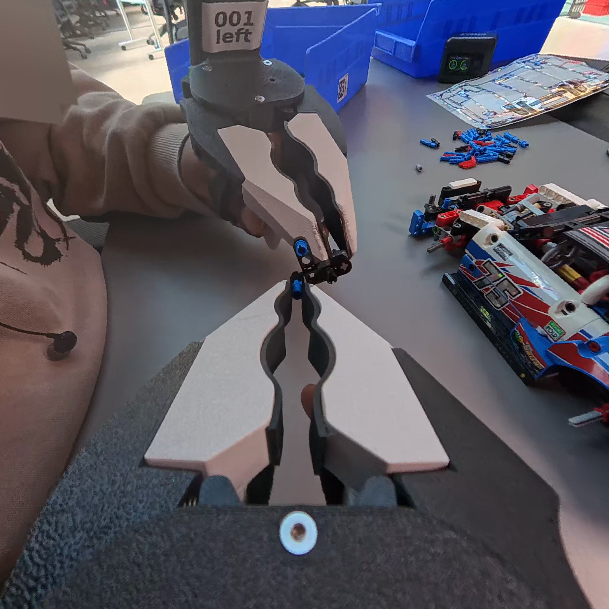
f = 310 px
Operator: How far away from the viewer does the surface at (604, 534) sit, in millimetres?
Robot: 141
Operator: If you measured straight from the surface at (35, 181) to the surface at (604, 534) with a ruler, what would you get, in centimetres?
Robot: 47
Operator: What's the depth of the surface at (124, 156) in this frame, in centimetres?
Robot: 30
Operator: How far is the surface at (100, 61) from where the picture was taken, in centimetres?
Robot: 396
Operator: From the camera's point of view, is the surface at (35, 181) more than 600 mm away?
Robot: No
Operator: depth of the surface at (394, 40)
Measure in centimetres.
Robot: 57
